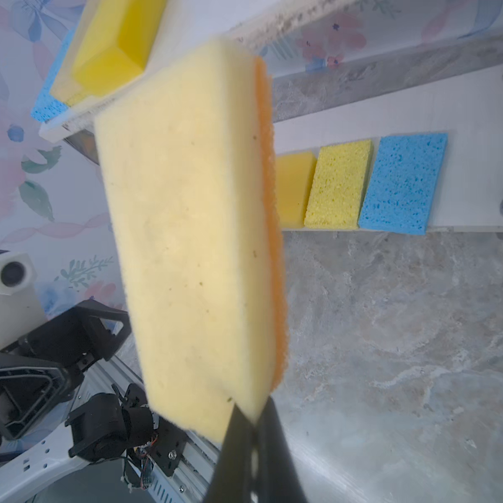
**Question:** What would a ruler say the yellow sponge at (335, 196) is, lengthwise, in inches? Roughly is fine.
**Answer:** about 5 in

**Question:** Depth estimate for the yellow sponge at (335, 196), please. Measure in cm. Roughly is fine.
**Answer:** about 40 cm

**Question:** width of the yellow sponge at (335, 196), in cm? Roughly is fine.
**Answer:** about 7 cm

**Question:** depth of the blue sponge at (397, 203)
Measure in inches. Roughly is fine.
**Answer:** about 14 in

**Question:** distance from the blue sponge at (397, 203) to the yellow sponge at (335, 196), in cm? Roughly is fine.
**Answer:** about 8 cm

